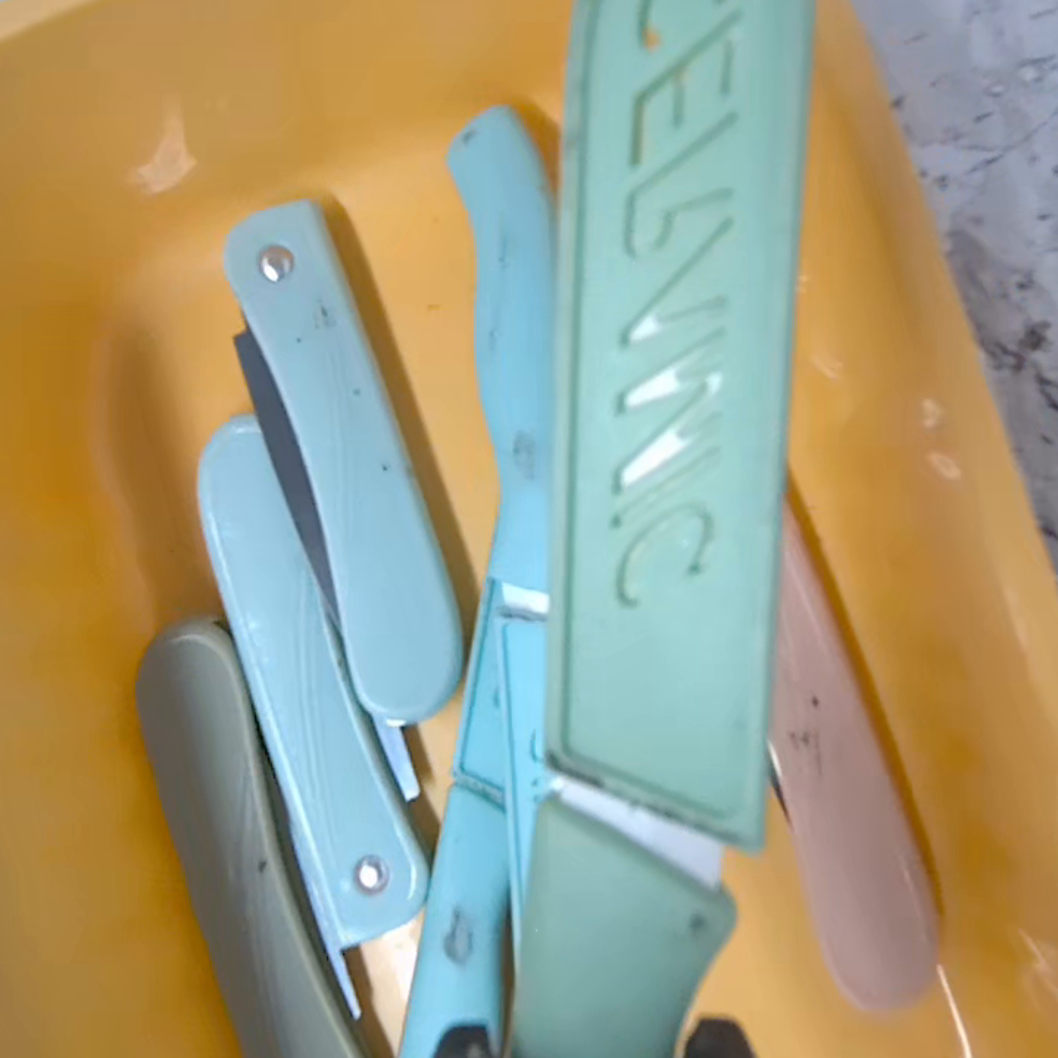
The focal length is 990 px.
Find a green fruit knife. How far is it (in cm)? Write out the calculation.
Pixel: (692, 28)
Edge pixels: (553, 520), (778, 535)
Apparent size = √((778 - 553)² + (535 - 520)²) = 225 px
True size ≈ 1.9 cm
Depth = focal length · true size / apparent size = 990 · 1.9 / 225 = 8.4 cm
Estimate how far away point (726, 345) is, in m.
0.078
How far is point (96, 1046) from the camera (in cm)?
16.3
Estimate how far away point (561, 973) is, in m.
0.080
